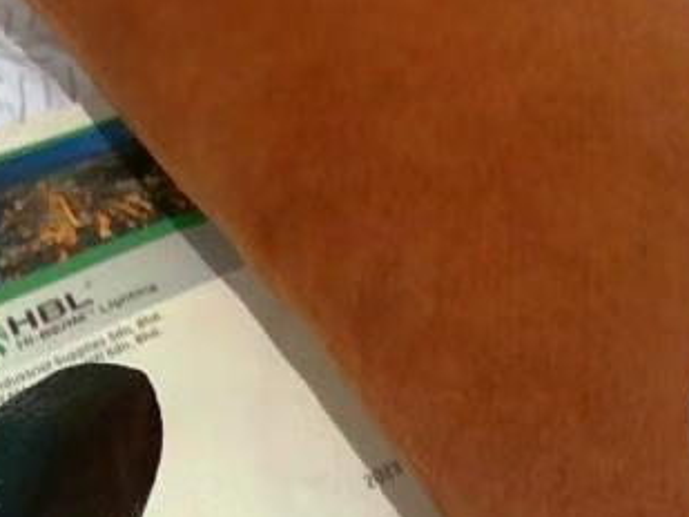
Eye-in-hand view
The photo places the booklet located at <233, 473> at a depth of 32.2cm.
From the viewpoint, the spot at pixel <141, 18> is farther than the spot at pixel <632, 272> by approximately 12.3cm.
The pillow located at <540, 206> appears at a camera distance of 26.2cm.
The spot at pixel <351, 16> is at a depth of 32.1cm.
